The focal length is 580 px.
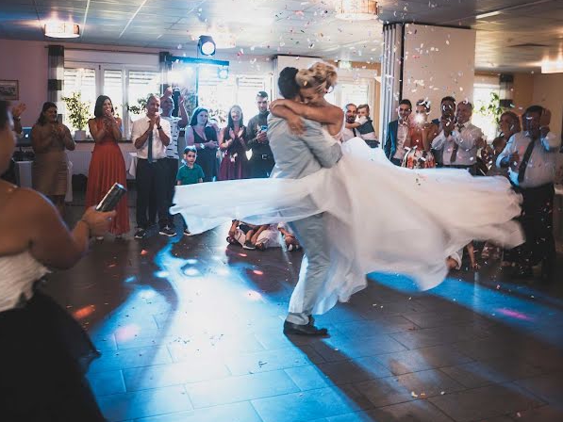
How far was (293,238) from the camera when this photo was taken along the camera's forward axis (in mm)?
6663

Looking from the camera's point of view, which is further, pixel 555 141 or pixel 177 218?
pixel 177 218

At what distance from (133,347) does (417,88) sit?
6848 millimetres

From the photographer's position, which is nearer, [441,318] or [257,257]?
[441,318]

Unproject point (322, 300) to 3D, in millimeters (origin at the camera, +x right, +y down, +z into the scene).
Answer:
(266, 584, 3821)

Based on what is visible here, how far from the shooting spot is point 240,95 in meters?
15.0

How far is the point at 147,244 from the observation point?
7.01 metres

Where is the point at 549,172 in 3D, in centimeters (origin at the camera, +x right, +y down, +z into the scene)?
(259, -37, 553)

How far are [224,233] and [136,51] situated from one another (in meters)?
7.61

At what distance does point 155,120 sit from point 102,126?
0.62 metres

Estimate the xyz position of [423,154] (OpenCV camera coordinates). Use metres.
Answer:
(1.54, -0.62, 6.23)

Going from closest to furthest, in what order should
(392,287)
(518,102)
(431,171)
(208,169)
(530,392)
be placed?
(530,392) → (431,171) → (392,287) → (208,169) → (518,102)

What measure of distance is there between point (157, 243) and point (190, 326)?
10.0ft

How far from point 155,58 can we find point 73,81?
6.27 ft

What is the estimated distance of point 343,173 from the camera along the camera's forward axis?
3.62 metres

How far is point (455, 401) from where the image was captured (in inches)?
120

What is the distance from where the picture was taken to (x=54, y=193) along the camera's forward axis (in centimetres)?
721

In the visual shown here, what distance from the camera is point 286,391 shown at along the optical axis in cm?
317

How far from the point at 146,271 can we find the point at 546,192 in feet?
12.9

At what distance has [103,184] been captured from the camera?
692 centimetres

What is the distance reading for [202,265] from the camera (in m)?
5.97

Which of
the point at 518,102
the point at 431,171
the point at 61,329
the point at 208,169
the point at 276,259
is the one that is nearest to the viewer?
the point at 61,329

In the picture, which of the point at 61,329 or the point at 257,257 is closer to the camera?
the point at 61,329
